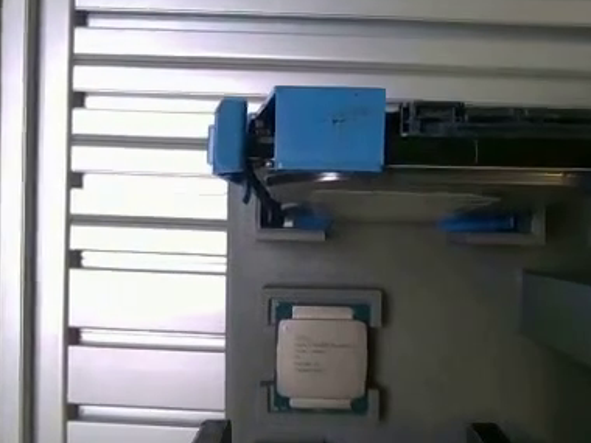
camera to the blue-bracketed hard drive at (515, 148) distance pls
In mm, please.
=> 149 millimetres
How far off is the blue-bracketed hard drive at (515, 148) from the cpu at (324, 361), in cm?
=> 16.3 centimetres
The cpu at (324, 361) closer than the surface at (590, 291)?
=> no
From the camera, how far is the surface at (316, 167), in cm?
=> 14.4 centimetres
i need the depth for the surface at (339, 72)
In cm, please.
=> 30.7 centimetres
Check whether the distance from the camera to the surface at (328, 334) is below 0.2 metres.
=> no
